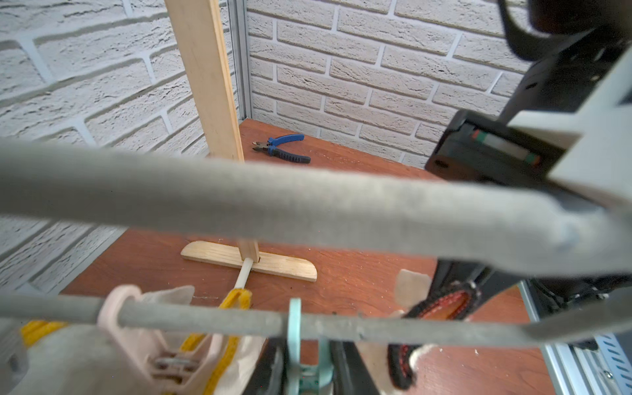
When you look at this photo, can you tell me which of the two, the spot at pixel (308, 111) or the pink clip at pixel (116, 308), is positioned farther away from the camera that took it?
Answer: the spot at pixel (308, 111)
Give me the depth of the teal clip at pixel (295, 321). Round it. Don't use digits.
Answer: three inches
does the spot at pixel (296, 130) sit further than 40 inches away from the lens
True or false?
Answer: false
Camera-wise, the spot at pixel (214, 16) or the spot at pixel (342, 102), which is closer?
Answer: the spot at pixel (214, 16)
Out of the spot at pixel (369, 350) and the spot at pixel (312, 78), which is closer in?
Answer: the spot at pixel (369, 350)
At what distance from the camera does the spot at pixel (499, 104) appear? Round it. Don't use digits.
Answer: twenty inches
